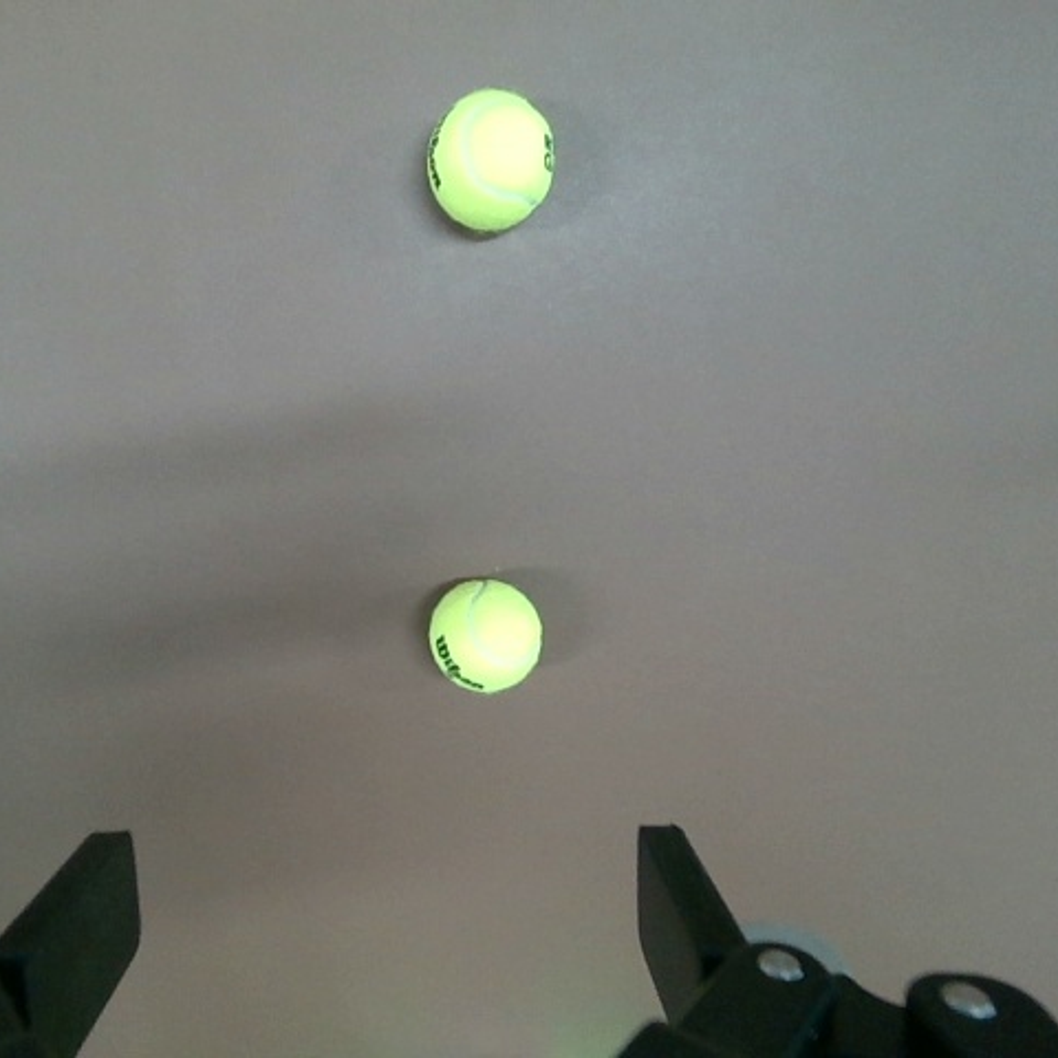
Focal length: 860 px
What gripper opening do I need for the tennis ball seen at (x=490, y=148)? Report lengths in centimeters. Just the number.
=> 6.5
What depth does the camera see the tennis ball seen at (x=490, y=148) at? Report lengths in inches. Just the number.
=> 16.7
